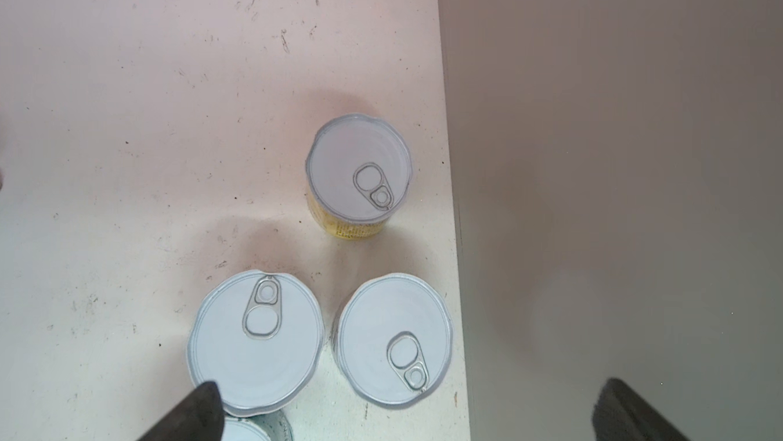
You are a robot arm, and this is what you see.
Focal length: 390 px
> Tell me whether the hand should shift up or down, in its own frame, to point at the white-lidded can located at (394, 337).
It's down.
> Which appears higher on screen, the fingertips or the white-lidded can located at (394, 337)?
In the 2D image, the white-lidded can located at (394, 337) appears higher than the fingertips.
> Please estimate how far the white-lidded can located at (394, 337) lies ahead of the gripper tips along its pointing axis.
11.6 centimeters ahead.
